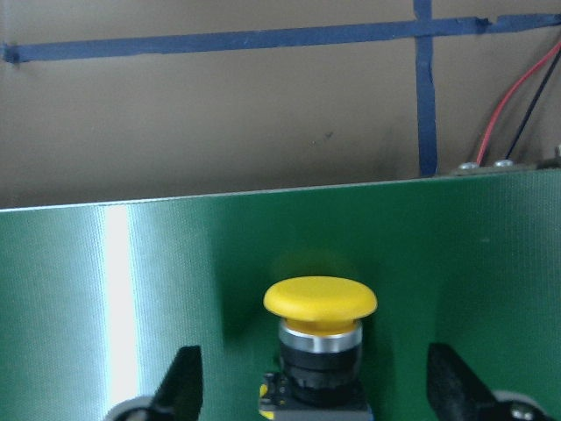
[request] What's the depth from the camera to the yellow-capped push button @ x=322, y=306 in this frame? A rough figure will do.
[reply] 0.14 metres
